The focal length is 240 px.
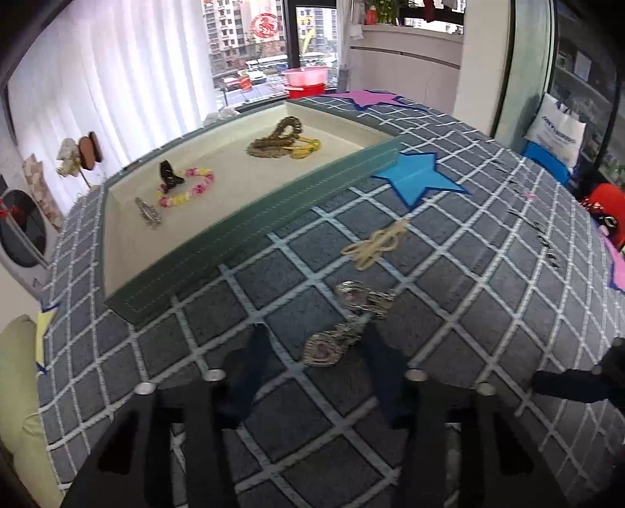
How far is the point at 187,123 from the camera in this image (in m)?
1.328

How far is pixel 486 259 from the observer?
153 mm

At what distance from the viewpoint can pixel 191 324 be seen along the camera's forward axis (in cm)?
13.5

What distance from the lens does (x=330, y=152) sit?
247mm

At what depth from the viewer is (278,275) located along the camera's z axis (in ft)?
0.507

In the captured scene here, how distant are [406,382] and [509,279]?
0.455 ft

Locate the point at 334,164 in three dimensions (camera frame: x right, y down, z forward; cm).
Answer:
(1.5, -7.8, 17.2)

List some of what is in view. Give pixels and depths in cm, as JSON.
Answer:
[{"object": "grey grid-patterned cloth", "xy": [488, 274], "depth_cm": 14.5}, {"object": "silver heart-shaped pendant", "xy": [326, 348], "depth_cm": 12.3}]

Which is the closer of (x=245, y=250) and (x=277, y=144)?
(x=245, y=250)

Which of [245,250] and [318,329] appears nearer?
[318,329]

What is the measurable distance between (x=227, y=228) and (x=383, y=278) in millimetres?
104

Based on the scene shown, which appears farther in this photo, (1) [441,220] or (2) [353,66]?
(2) [353,66]

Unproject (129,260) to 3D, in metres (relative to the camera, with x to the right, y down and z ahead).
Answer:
(-0.163, -0.007, 0.167)

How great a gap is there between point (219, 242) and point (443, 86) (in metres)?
1.690

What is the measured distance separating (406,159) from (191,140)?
0.887 feet

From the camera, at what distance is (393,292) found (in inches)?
5.60

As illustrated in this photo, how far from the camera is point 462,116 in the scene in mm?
1010

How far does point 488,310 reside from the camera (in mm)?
128
